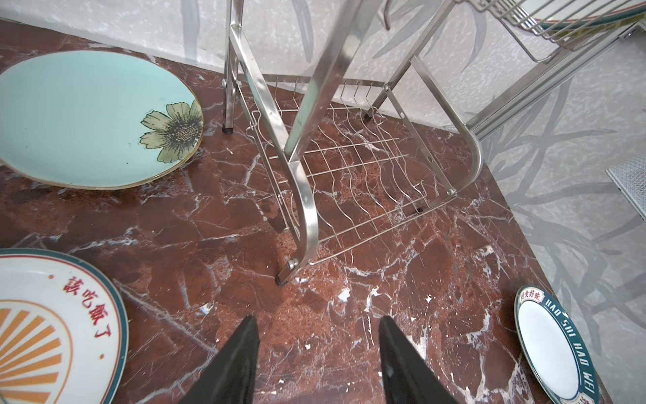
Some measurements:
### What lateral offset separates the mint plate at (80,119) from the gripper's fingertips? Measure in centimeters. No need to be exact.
left by 28

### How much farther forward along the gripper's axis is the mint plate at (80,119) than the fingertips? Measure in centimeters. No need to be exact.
22

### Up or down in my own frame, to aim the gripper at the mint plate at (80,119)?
up

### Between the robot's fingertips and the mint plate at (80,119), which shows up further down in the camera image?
the robot's fingertips

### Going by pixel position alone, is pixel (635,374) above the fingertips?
no

